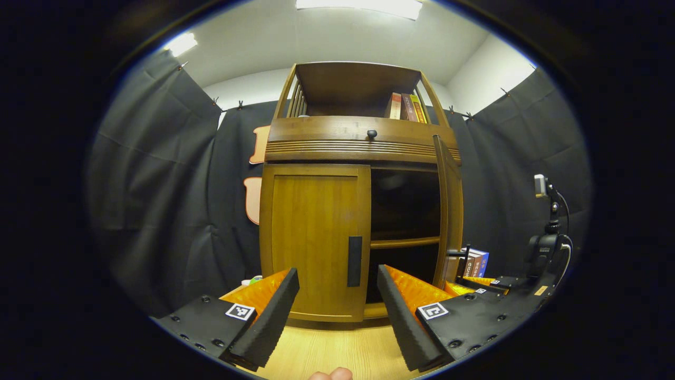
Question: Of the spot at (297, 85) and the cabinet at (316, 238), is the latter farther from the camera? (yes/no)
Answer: no

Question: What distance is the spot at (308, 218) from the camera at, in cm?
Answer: roughly 38.5 cm

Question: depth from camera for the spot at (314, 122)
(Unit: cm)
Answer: roughly 42.8 cm

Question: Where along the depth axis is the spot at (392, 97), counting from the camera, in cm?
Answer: roughly 60.1 cm

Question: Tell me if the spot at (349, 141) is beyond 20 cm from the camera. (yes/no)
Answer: yes

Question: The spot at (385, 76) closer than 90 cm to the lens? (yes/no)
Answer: yes

